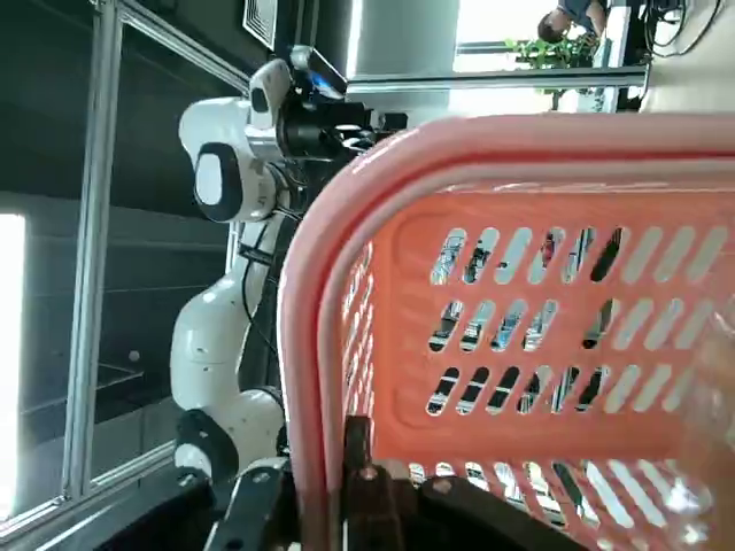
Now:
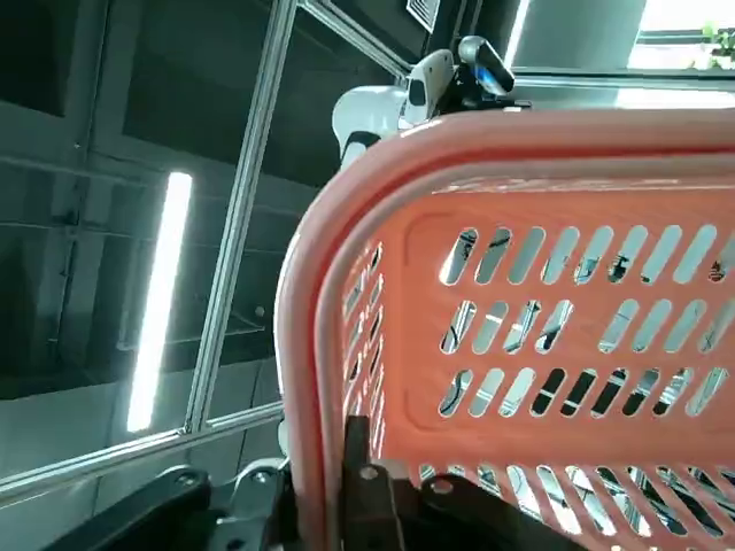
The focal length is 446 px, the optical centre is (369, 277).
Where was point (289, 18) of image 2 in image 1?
[116, 36]
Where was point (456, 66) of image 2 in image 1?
[291, 73]
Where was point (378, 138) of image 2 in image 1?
[231, 147]
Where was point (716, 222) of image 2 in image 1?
hidden
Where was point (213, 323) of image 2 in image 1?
[79, 370]
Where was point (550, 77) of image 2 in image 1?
[385, 83]
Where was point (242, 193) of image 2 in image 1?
[92, 224]
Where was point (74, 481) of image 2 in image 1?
out of view
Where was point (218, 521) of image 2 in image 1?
on the gripper
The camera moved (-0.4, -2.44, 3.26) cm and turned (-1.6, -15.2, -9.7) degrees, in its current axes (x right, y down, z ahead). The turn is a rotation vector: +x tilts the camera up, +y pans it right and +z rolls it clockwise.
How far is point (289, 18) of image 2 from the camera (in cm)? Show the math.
Match in image 1: (116, 36)
Lens distortion: small
Without the rotation = (116, 36) rotated by (1.6, 15.2, 9.7) degrees = (292, 16)
Parallax in x = 292 - 289 = 3 px, too small to triangulate
Depth by eye ≈ 102.8 cm
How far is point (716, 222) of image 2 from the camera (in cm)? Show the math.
Match in image 1: hidden, so can't triangulate
Depth by eye ≈ 23.0 cm
